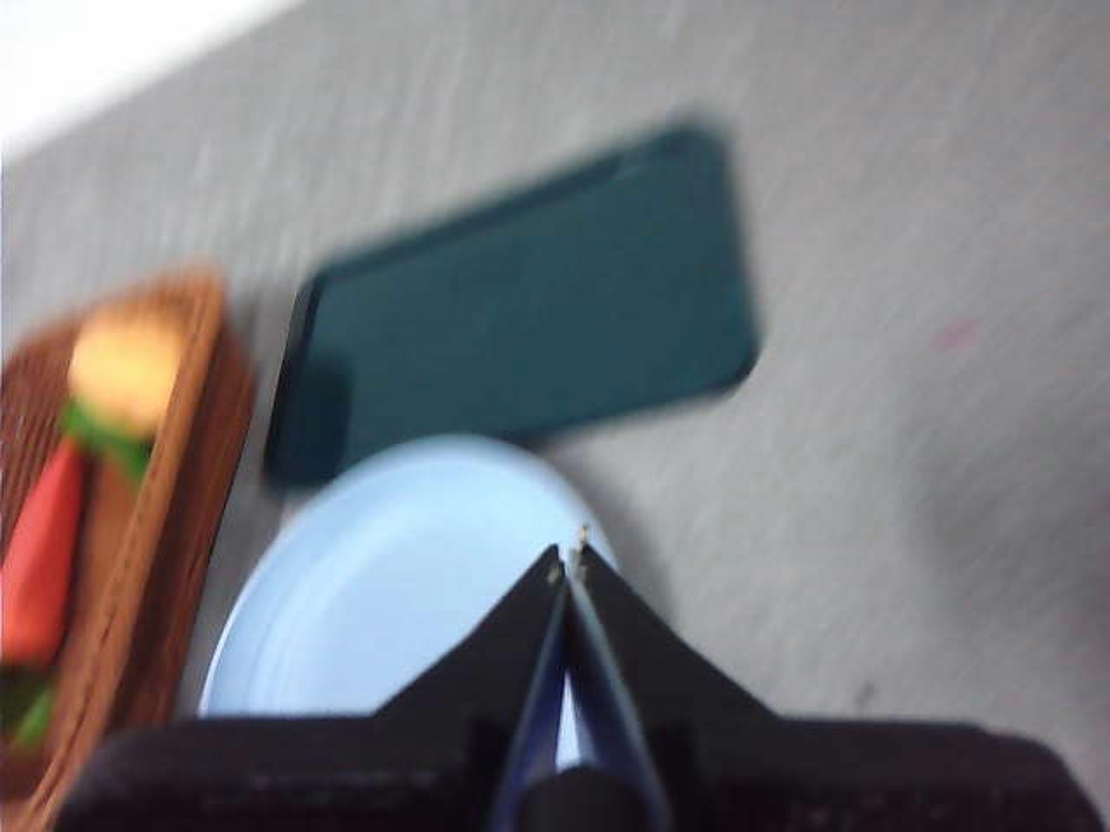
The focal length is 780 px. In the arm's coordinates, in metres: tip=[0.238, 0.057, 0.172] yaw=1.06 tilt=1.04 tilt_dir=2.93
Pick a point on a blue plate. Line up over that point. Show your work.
Blue plate: pixel (384, 591)
Where the gripper would land: (798, 775)
Offset right in the picture ≈ -0.172 m
Offset up in the picture ≈ 0.087 m
Picture right, in the arm's axes = (cos(yaw), sin(yaw)) = (cos(1.06), sin(1.06)) = (0.489, 0.872)
Picture up, in the arm's axes = (-sin(yaw), cos(yaw)) = (-0.872, 0.489)
Move = offset right × picture right + offset up × picture up = -0.172 × (0.489, 0.872) + 0.087 × (-0.872, 0.489) = (-0.160, -0.107) m
New position = tip + move = (0.238, 0.057) + (-0.160, -0.107) = (0.078, -0.050) m
Distance to move = √((-0.160)² + (-0.107)²) = 0.192 m
Lined up before moving (within 0.02 m)? 0.192 ≥ 0.02, so no
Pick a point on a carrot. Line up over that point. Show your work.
Carrot: pixel (39, 546)
Where the gripper would land: (798, 775)
Offset right in the picture ≈ -0.397 m
Offset up in the picture ≈ 0.141 m
Picture right, in the arm's axes = (cos(yaw), sin(yaw)) = (cos(1.06), sin(1.06)) = (0.489, 0.872)
Picture up, in the arm's axes = (-sin(yaw), cos(yaw)) = (-0.872, 0.489)
Move = offset right × picture right + offset up × picture up = -0.397 × (0.489, 0.872) + 0.141 × (-0.872, 0.489) = (-0.317, -0.277) m
New position = tip + move = (0.238, 0.057) + (-0.317, -0.277) = (-0.079, -0.220) m
Distance to move = √((-0.317)² + (-0.277)²) = 0.421 m
Lined up before moving (within 0.02 m)? 0.421 ≥ 0.02, so no
